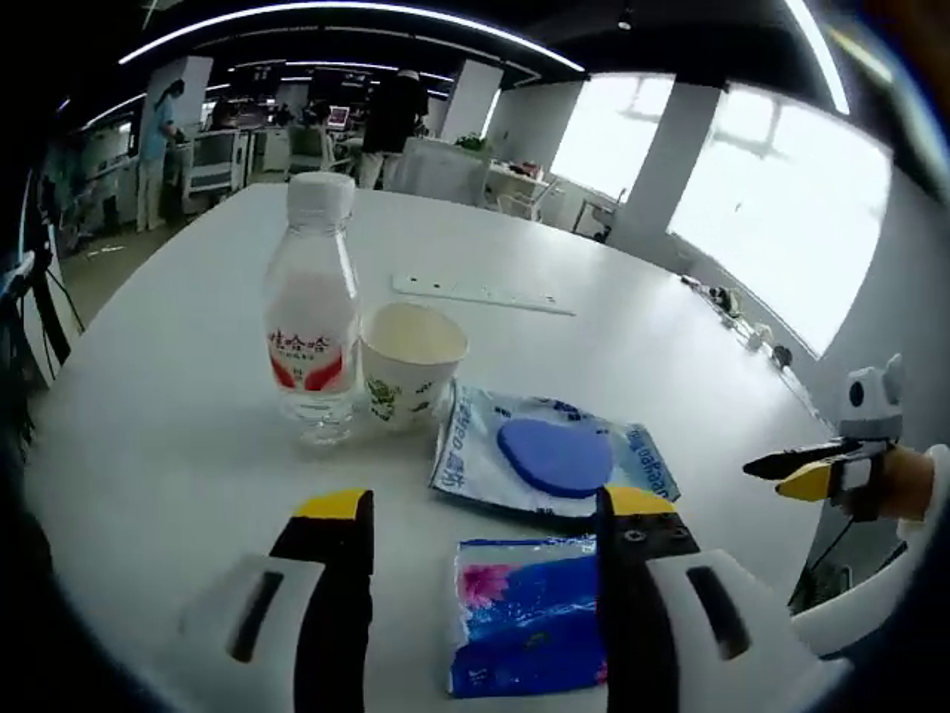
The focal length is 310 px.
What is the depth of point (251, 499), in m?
0.15
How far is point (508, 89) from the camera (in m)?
4.53
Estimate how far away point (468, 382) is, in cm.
30.2
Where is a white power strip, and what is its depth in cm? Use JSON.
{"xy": [420, 285], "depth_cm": 42.0}
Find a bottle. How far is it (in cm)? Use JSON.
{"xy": [312, 311], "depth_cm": 13.2}
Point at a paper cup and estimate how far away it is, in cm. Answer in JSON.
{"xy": [413, 348], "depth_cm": 22.2}
